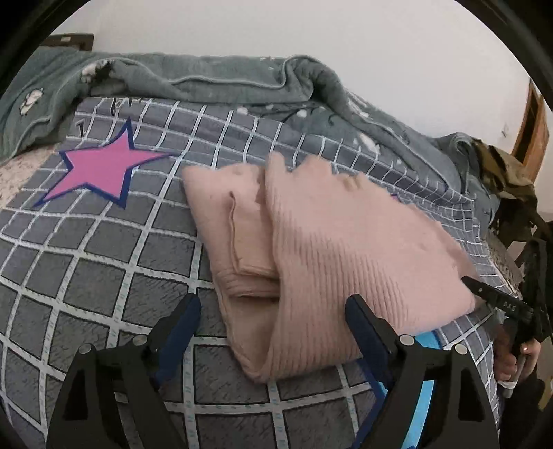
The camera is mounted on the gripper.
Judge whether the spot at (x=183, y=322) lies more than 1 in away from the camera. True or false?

true

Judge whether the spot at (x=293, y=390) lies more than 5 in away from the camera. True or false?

false

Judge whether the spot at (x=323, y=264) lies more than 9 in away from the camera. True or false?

false

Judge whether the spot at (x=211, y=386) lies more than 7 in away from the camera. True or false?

false

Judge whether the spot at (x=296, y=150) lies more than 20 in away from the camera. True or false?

false

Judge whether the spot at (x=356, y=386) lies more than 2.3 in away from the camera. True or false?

true

